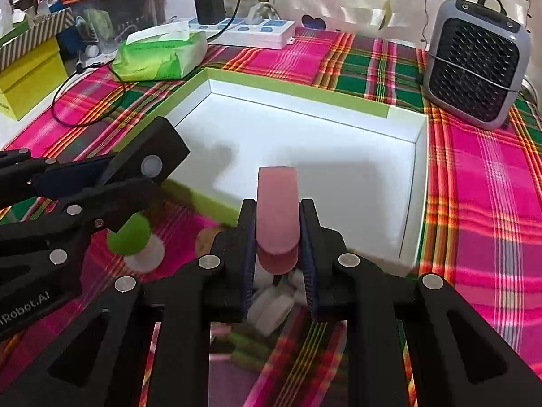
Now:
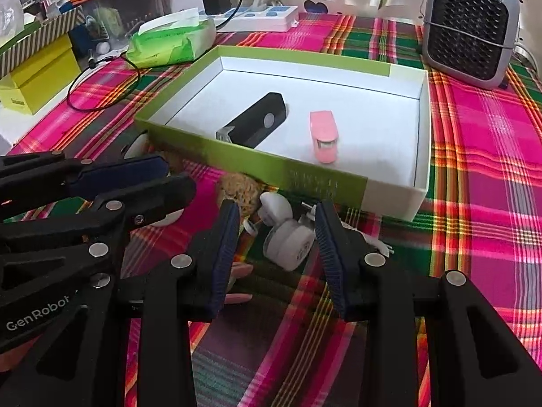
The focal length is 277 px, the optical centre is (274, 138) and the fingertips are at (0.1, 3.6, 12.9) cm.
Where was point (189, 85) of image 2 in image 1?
[175, 110]
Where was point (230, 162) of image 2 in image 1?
[214, 209]
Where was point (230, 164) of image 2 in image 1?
[214, 212]
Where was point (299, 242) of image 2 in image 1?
[278, 311]
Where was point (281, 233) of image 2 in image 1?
[261, 302]
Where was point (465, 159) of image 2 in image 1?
[457, 214]
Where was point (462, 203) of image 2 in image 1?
[449, 265]
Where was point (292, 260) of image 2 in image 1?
[270, 326]
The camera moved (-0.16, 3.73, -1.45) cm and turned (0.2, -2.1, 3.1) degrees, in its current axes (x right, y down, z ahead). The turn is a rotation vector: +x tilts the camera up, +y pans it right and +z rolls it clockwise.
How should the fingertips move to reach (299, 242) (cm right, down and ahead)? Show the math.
Match in image 1: (278, 311)
Lens distortion: too large to triangulate
Depth by eye ≈ 13.9 cm
Right of the camera ≈ 1.3 cm
Down from the camera ≈ 5.5 cm
Offset = (right, down, depth) - fingertips = (1.3, 5.5, 13.9) - (0.1, 3.6, 12.9) = (1.2, 1.9, 1.0) cm
Between the fingers? no
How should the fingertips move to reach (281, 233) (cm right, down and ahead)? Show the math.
Match in image 1: (261, 302)
Lens distortion: too large to triangulate
Depth by eye ≈ 14.4 cm
Right of the camera ≈ 0.4 cm
Down from the camera ≈ 5.2 cm
Offset = (right, down, depth) - fingertips = (0.4, 5.2, 14.4) - (0.1, 3.6, 12.9) = (0.3, 1.6, 1.5) cm
Between the fingers? no
